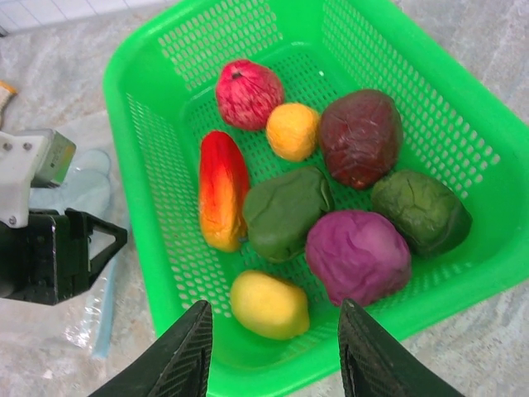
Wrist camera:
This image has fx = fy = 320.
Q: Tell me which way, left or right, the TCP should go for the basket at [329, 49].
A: Right
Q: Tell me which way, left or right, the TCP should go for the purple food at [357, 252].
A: Right
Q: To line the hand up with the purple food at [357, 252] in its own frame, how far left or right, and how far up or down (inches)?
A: Right 2.2 in, down 2.0 in
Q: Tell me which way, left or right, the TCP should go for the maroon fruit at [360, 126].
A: Right
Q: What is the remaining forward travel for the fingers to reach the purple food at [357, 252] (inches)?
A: Approx. 4.2 in
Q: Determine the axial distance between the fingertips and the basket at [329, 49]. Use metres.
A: Approx. 0.339 m
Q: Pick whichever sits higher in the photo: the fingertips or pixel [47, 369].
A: The fingertips
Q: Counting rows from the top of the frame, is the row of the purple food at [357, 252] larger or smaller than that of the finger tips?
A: Smaller
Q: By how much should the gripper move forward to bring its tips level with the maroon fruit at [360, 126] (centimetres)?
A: Approx. 18.1 cm
